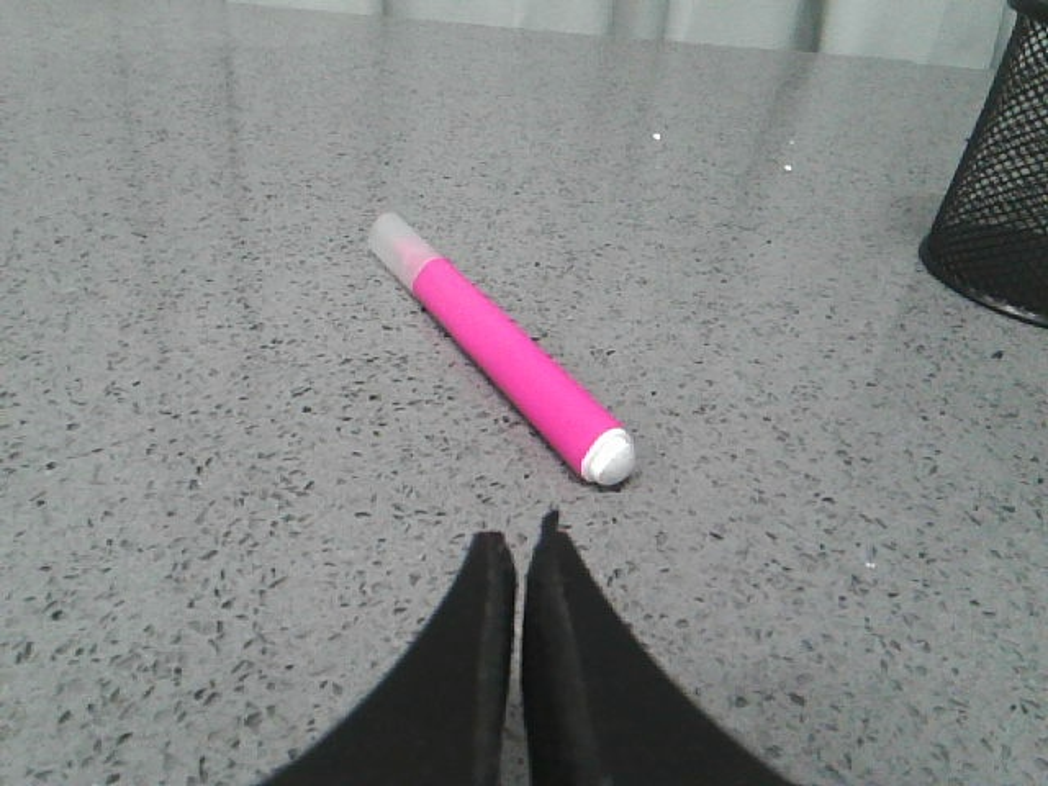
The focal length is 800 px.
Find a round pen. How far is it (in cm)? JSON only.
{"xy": [500, 349], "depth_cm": 22.1}
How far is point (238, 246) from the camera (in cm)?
28.1
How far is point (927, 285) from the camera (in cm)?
30.0
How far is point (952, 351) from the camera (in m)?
0.263
